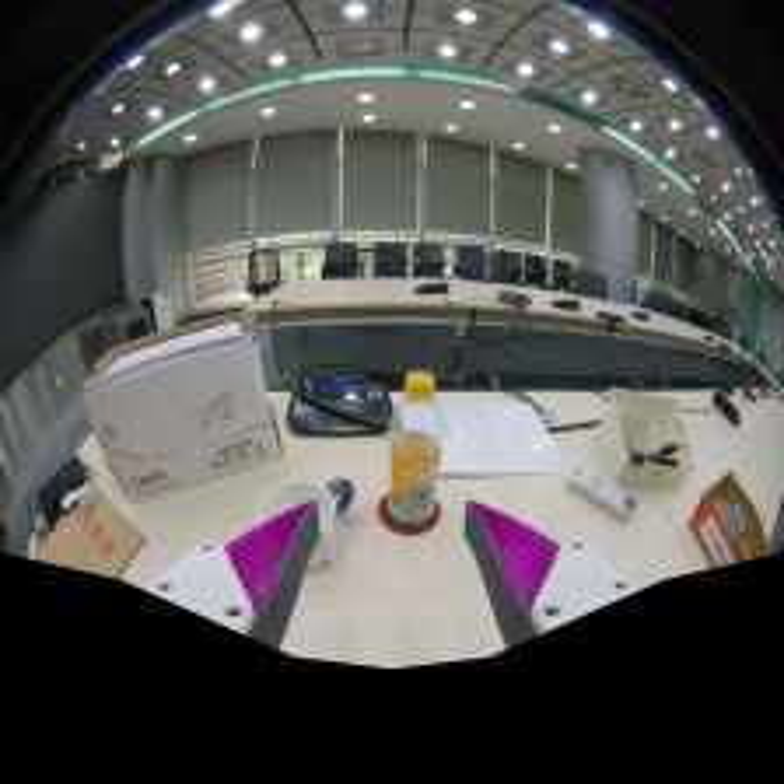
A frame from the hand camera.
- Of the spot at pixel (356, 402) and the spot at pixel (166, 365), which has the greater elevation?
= spot at pixel (166, 365)
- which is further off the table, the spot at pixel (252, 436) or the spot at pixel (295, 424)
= spot at pixel (252, 436)
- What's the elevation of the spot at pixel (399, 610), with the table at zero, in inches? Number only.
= 0.0
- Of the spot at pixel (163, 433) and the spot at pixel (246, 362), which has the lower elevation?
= spot at pixel (163, 433)
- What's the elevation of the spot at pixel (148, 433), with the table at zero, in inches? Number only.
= 5.2
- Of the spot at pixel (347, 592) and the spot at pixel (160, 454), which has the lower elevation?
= spot at pixel (347, 592)
